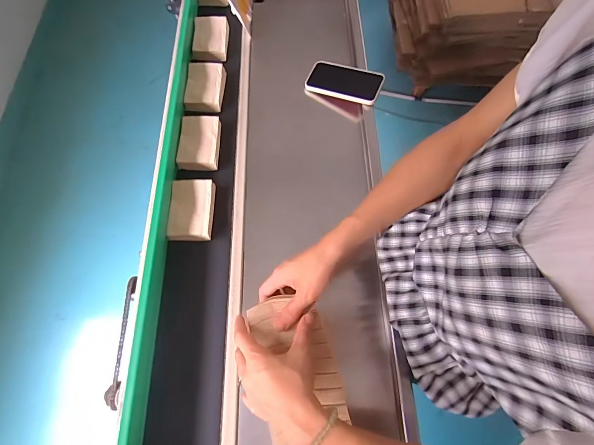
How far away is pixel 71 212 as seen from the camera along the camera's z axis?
176.4 centimetres

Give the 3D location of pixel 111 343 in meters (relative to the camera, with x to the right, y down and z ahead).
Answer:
(-0.960, 0.627, 1.679)

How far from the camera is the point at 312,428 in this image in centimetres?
31.6

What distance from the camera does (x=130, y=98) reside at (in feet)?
6.395

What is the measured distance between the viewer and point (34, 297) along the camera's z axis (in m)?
1.551

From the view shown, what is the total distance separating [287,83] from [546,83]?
0.887m

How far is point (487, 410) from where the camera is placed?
1.378 feet

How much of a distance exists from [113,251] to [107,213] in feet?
0.741

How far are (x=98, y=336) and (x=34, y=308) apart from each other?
12.30 inches

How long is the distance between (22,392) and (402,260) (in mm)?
1739

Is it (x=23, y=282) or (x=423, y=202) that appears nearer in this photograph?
(x=423, y=202)

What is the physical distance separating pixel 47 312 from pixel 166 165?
4.927ft

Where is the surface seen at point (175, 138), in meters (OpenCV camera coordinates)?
(-0.220, -0.152, 0.586)

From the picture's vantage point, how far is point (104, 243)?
187.2cm

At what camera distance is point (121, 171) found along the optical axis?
6.066ft

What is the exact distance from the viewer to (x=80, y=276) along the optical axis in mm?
1767

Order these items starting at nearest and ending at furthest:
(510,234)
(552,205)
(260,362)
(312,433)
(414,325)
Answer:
1. (552,205)
2. (510,234)
3. (312,433)
4. (260,362)
5. (414,325)

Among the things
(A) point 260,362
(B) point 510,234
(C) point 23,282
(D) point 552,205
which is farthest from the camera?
(C) point 23,282

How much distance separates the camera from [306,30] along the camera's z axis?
89.4cm

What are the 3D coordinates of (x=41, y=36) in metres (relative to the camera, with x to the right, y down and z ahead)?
(-1.268, -0.924, 1.604)

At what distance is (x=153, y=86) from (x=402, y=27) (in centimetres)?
149.7

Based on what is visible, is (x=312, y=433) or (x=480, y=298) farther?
(x=312, y=433)

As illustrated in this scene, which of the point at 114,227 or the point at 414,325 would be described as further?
the point at 114,227
